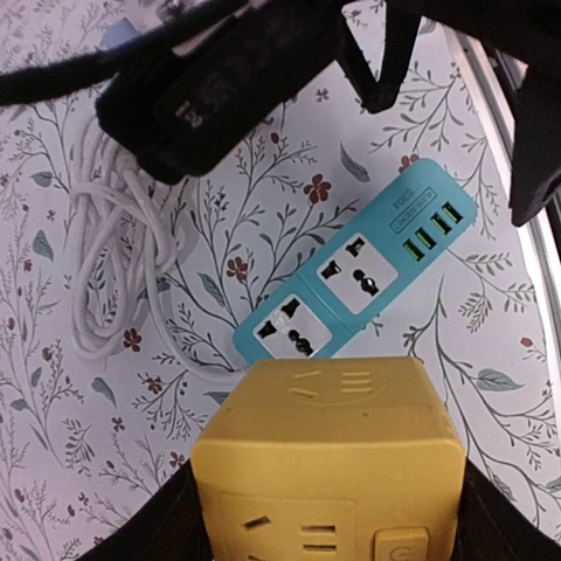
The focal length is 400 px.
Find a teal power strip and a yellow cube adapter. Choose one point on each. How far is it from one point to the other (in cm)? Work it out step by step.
Teal power strip: pixel (353, 277), depth ≈ 22.0 cm
Yellow cube adapter: pixel (327, 461), depth ≈ 7.5 cm
Gap across the image ≈ 3.8 cm
Depth gap = 22.0 - 7.5 = 14.5 cm
Total distance = √(gap across the image² + depth gap²) = √(3.8² + 14.5²) = 15.0 cm
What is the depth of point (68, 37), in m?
0.29
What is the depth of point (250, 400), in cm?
9.8
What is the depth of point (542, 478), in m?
0.23
